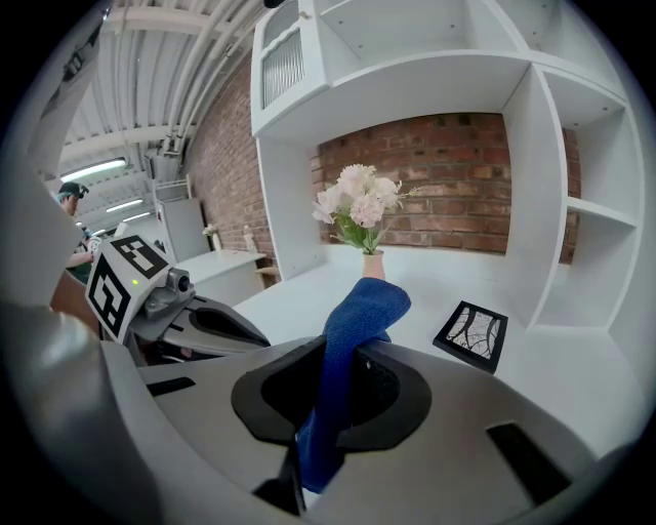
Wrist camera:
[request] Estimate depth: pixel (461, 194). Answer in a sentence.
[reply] The distance between the lens and pixel (461, 194) is 397 millimetres.
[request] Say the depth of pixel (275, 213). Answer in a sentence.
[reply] Relative to the camera, pixel (275, 213) sits at a depth of 481 millimetres.
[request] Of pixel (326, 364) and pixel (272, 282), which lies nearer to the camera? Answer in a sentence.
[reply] In the depth comparison of pixel (326, 364) and pixel (272, 282), the closer one is pixel (326, 364).
